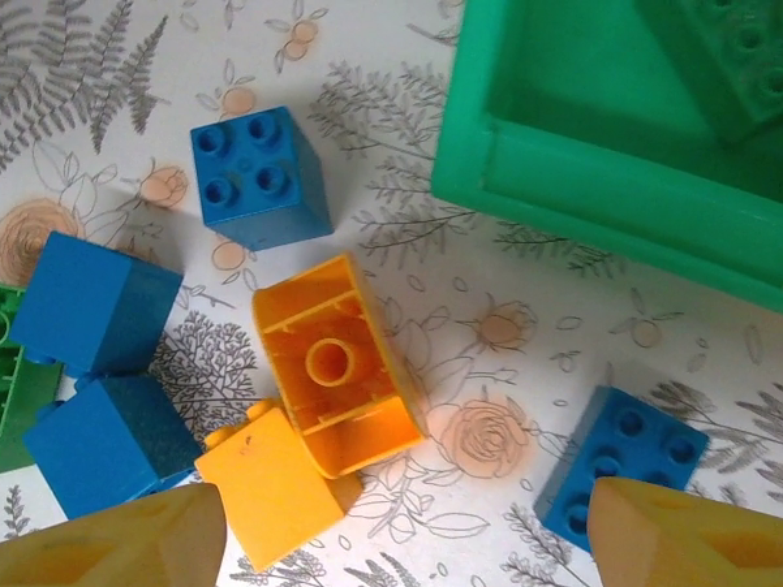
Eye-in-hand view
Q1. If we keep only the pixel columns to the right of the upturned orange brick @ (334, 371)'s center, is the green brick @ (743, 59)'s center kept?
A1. yes

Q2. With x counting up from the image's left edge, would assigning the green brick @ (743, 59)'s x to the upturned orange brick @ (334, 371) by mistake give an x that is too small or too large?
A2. too large

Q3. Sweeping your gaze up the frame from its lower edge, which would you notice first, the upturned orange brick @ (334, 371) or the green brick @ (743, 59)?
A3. the upturned orange brick

